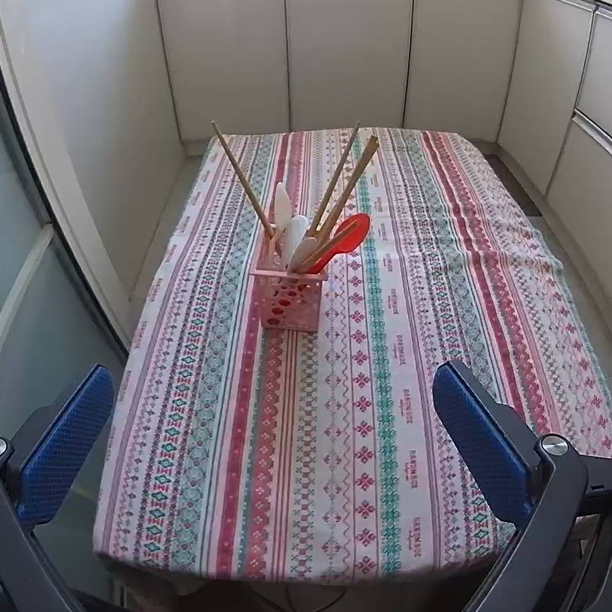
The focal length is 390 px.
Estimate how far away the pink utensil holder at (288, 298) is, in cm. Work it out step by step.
Actual span ≈ 7.1 cm
Edges: (254, 281), (321, 292)
Span in pixels = sqrt((321 - 254)^2 + (292 - 281)^2) = 68 px
Distance from the camera = focal length * actual span / span in pixels = 390 * 7.1 / 68 = 40.7 cm
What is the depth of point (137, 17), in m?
0.877
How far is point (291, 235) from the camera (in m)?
0.393
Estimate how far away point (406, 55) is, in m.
1.099
